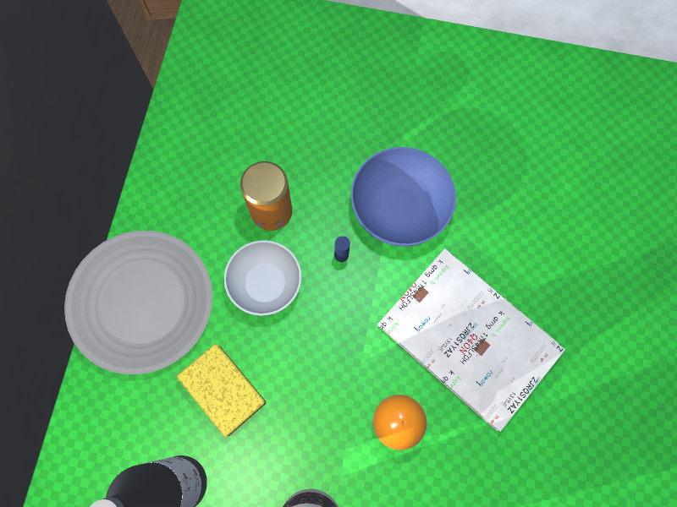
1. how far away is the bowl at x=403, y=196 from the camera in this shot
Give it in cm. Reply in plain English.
The camera is 95.9 cm from the bowl at x=403, y=196.
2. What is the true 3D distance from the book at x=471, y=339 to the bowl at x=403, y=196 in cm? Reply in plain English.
Approximately 24.6 cm.
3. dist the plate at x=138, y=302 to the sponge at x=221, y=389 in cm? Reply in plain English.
Close to 18.8 cm.
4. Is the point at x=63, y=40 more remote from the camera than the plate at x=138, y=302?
yes
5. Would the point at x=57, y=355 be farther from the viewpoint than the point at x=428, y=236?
yes
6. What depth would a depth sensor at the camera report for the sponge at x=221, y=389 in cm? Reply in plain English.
It's 84.9 cm away.
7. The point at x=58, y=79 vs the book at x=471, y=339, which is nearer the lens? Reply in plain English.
Looks like the book at x=471, y=339.
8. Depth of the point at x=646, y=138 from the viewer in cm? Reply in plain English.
The point at x=646, y=138 sits about 99.8 cm away.
